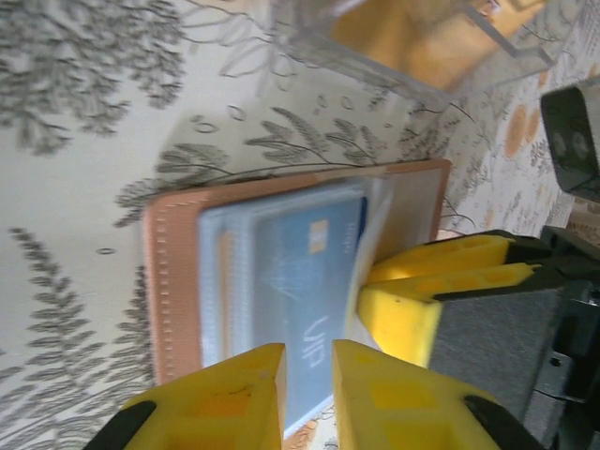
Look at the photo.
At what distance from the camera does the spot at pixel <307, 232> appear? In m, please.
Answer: Estimated at 0.115 meters.
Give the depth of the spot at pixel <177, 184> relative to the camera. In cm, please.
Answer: It's 9.5 centimeters away.
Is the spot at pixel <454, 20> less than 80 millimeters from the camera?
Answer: No.
